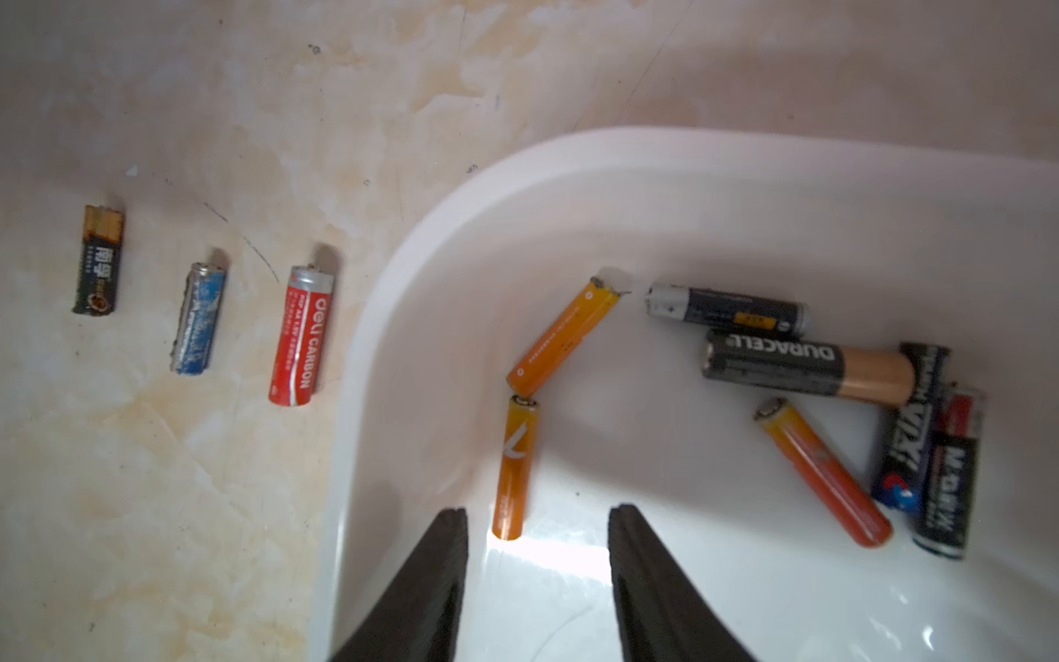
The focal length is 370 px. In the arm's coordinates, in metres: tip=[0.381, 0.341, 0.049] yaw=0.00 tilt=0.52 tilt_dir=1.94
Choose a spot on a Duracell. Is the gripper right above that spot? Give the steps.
Duracell: pixel (869, 375)
Going straight down, the gripper lands at: (554, 488)
Offset right in the picture: about 0.085 m
Offset up in the picture: about 0.040 m
Picture right, in the arm's axes = (cos(yaw), sin(yaw)) = (cos(0.00), sin(0.00)) = (1.000, 0.000)
Picture up, in the arm's axes = (-sin(yaw), cos(yaw)) = (0.000, 1.000)
Move = offset right * picture right + offset up * picture up = 0.085 * (1.000, 0.000) + 0.040 * (0.000, 1.000) = (0.085, 0.040) m
Target = tip + move = (0.381, 0.341) + (0.085, 0.040) = (0.466, 0.381) m
Length of the move = sqrt(0.085^2 + 0.040^2) = 0.094 m
Lined up (within 0.02 m)? 0.094 >= 0.02, so no
